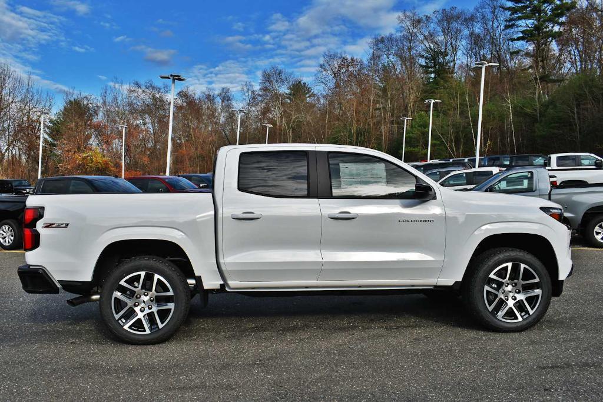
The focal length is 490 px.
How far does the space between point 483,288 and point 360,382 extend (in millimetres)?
1734

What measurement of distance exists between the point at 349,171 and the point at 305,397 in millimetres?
2142

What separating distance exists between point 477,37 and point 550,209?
56.8 metres

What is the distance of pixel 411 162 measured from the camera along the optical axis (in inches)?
2041

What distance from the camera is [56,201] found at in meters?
4.45

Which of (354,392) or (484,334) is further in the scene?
(484,334)

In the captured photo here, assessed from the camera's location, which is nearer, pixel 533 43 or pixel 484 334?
pixel 484 334

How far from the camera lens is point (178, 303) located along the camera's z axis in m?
4.44

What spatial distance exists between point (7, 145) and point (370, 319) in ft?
165

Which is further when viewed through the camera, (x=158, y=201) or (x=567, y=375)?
(x=158, y=201)

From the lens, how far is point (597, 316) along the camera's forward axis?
5.26m

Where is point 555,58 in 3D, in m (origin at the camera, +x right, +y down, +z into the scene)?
(24.67, -13.84, 47.22)

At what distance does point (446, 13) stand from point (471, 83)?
924cm

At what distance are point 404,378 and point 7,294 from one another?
5.58m

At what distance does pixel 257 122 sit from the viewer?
5697 centimetres

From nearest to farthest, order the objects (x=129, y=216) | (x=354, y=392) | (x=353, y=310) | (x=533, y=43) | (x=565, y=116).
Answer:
(x=354, y=392) < (x=129, y=216) < (x=353, y=310) < (x=565, y=116) < (x=533, y=43)

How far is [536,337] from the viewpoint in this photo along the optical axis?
461cm

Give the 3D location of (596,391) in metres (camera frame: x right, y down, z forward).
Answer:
(2.09, 1.35, 3.44)

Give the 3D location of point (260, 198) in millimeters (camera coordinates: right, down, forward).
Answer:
(-382, -27, 4539)

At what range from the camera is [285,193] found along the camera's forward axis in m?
4.58

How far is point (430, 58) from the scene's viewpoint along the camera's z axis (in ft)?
192

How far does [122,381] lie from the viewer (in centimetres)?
370

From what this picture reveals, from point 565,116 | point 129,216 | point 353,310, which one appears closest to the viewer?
point 129,216
